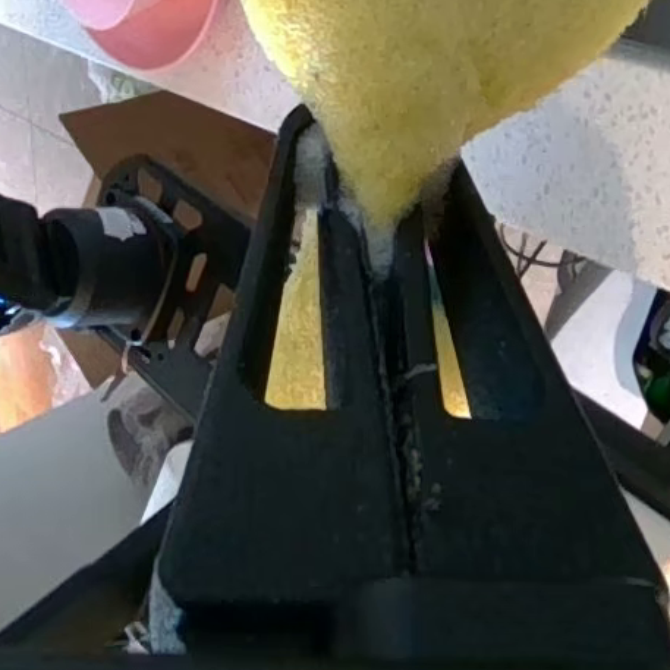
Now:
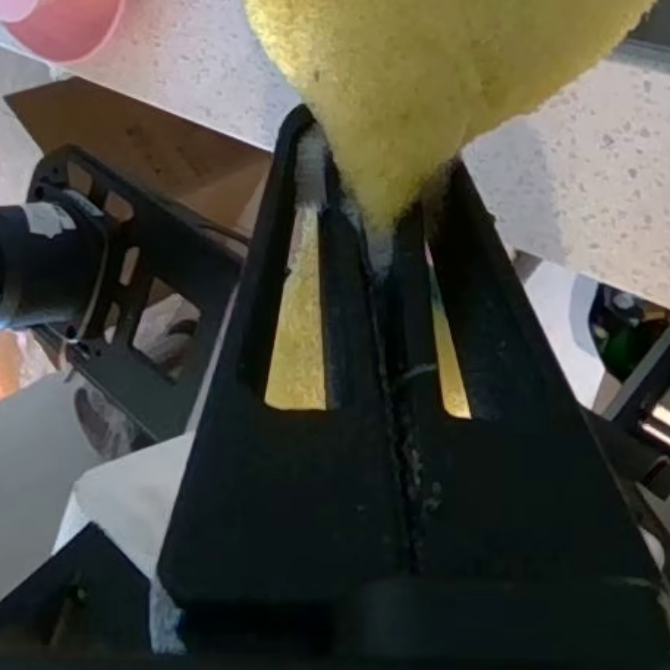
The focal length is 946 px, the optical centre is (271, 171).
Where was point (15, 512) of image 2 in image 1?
[46, 523]
